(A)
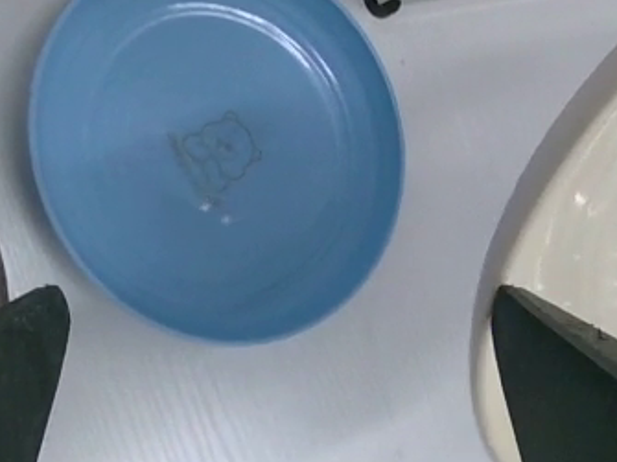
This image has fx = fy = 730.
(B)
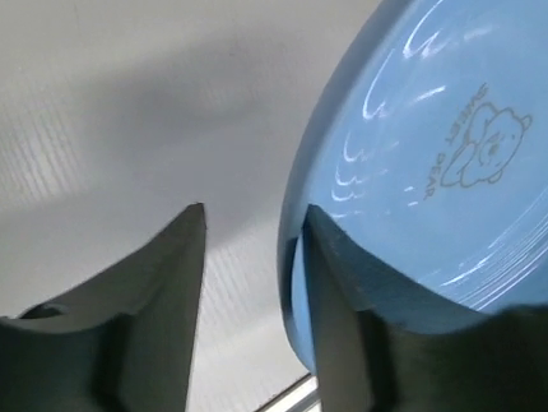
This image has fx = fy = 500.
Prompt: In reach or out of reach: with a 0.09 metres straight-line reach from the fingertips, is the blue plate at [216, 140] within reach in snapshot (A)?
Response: No

